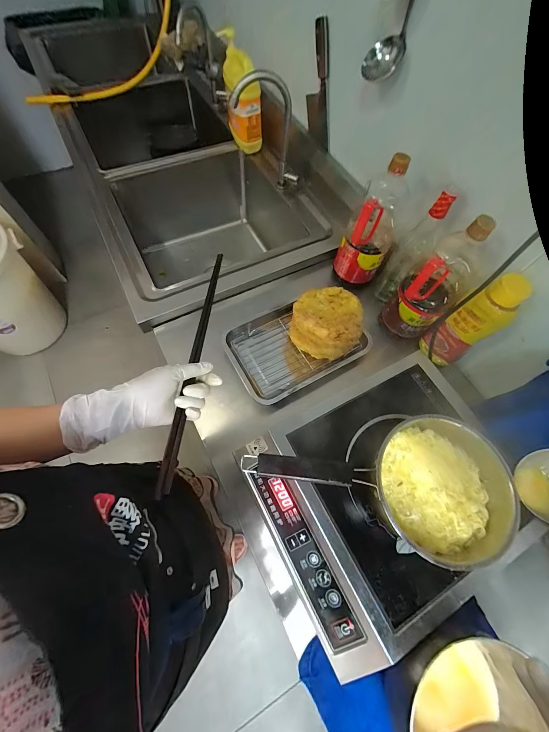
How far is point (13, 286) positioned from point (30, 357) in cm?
52.3

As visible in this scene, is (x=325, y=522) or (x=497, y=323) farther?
(x=497, y=323)

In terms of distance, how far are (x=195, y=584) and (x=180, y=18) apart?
1.49 m

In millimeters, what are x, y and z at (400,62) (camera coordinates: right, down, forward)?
(229, -551, 520)

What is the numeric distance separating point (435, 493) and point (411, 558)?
126 millimetres

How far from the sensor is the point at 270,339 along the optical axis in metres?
0.69

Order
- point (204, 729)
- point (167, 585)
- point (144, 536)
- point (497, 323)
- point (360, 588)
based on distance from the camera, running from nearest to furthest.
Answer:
point (144, 536), point (167, 585), point (360, 588), point (497, 323), point (204, 729)

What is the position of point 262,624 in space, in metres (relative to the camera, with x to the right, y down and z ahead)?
(-0.044, 0.968, 1.075)

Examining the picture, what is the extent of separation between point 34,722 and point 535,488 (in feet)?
1.45

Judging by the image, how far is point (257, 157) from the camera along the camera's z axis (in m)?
1.01

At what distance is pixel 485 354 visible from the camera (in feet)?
1.96

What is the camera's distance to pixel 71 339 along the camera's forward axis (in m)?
1.60

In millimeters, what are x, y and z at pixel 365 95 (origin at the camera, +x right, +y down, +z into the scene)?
(183, -546, 578)

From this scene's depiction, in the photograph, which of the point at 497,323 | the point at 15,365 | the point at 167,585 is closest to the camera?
the point at 167,585

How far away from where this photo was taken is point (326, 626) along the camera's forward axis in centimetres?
41.3

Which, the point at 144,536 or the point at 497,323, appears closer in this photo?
the point at 144,536

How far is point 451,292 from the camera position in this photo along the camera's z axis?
1.846ft

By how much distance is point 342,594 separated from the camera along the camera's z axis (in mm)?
414

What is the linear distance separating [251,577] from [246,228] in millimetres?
1445

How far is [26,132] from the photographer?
1859 mm

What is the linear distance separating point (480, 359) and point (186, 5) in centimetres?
150.3

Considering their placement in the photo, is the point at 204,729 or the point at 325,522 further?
the point at 204,729

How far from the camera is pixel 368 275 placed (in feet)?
2.39
